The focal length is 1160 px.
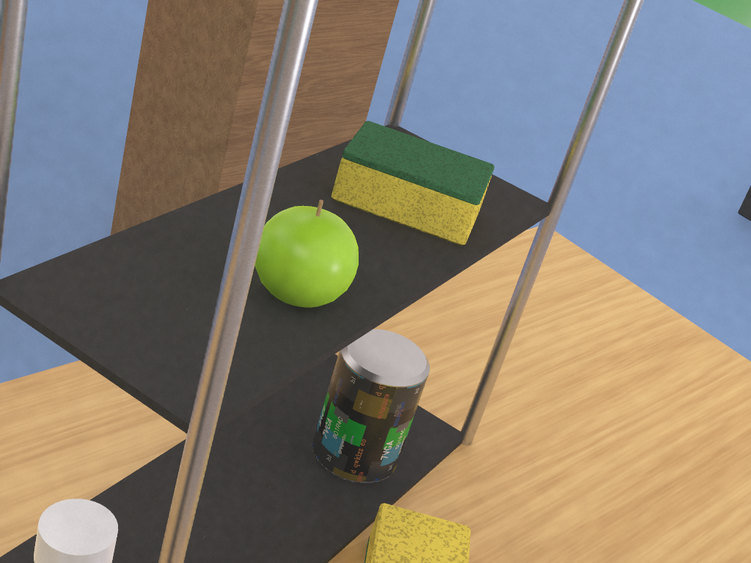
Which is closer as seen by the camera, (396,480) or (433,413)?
(396,480)

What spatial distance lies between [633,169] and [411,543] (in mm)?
2627

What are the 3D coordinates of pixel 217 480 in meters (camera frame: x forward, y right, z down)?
(0.921, -0.125, 0.158)

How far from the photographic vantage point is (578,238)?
2.870 meters

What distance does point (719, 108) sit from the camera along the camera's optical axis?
13.190 feet

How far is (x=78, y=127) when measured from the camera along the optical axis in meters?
2.689

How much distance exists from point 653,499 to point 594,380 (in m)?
0.174

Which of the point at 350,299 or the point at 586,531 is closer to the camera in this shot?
the point at 350,299

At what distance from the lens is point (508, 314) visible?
98.1 centimetres

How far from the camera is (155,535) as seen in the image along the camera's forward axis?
855 millimetres

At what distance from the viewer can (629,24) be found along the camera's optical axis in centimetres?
84.7

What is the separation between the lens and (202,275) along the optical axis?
0.715 metres

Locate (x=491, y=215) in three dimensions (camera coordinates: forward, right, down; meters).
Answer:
(0.889, 0.088, -0.051)

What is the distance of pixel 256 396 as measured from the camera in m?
0.628

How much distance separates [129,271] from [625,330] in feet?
2.439

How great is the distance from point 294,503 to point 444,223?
0.859 feet

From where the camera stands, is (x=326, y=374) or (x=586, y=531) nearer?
(x=586, y=531)
